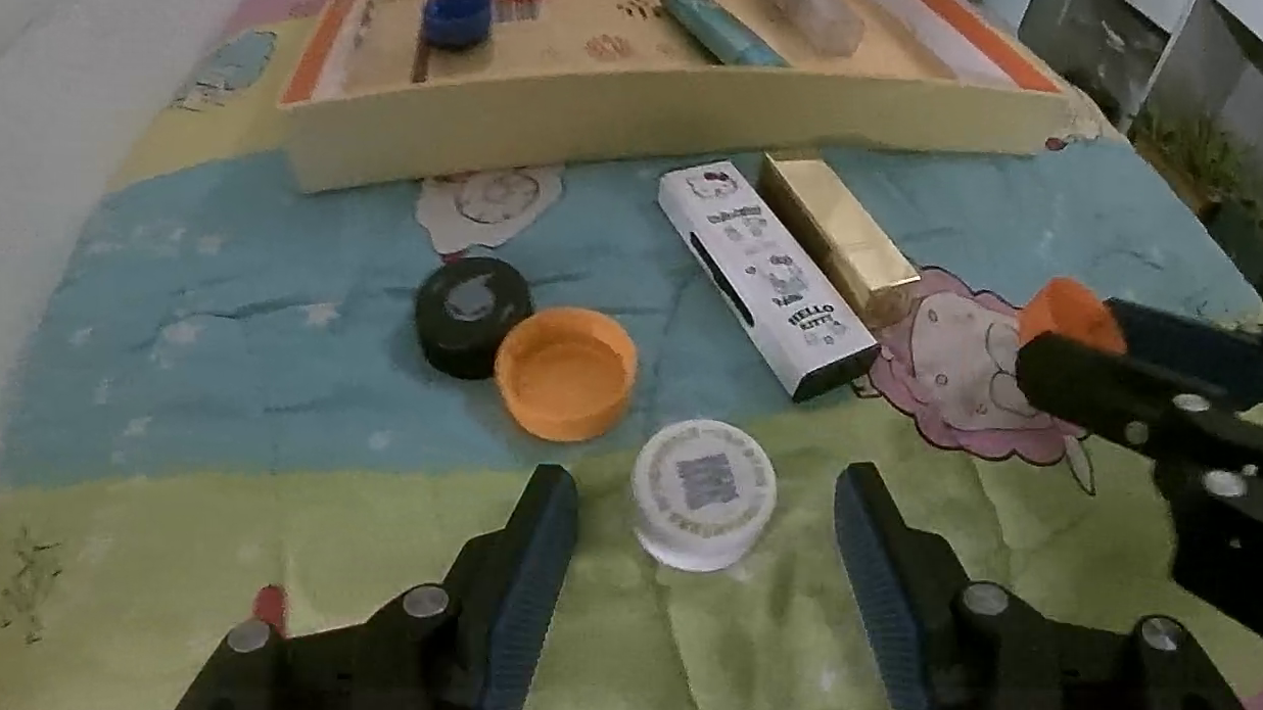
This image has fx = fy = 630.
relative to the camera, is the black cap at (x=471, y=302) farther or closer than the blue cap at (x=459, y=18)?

closer

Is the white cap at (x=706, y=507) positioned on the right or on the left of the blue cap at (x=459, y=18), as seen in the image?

right

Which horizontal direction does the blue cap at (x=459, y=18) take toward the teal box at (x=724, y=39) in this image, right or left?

right

